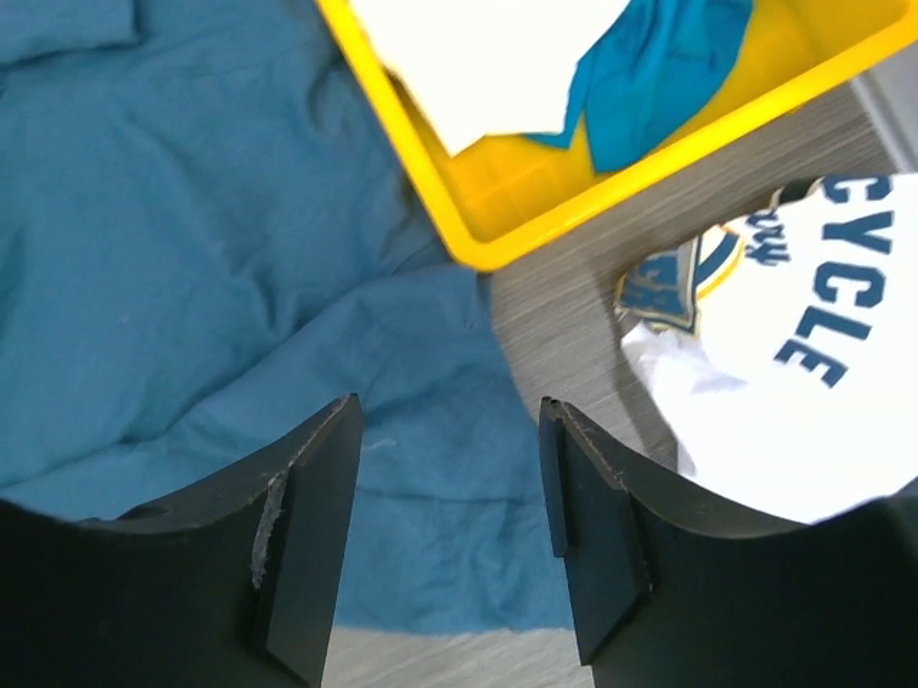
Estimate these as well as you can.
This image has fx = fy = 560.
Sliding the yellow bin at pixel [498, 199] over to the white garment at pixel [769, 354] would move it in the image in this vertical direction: down.
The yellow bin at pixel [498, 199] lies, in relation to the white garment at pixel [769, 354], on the left side of it in the image.
